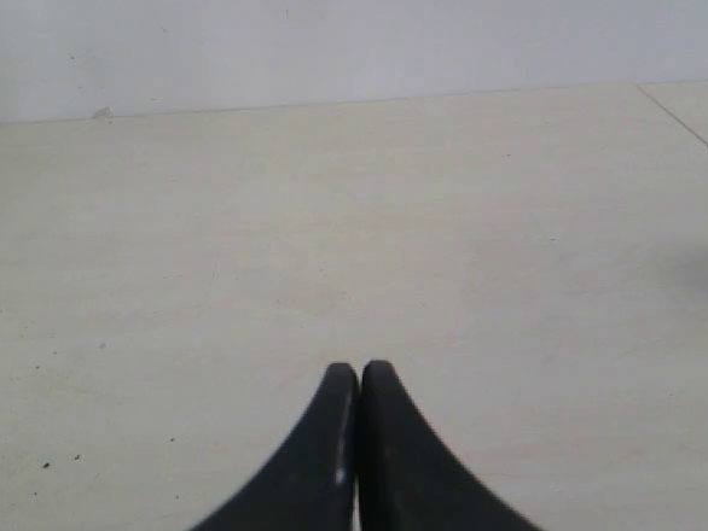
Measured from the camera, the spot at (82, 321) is 39 centimeters away.
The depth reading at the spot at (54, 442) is 31 centimeters.
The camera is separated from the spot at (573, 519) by 26 centimeters.
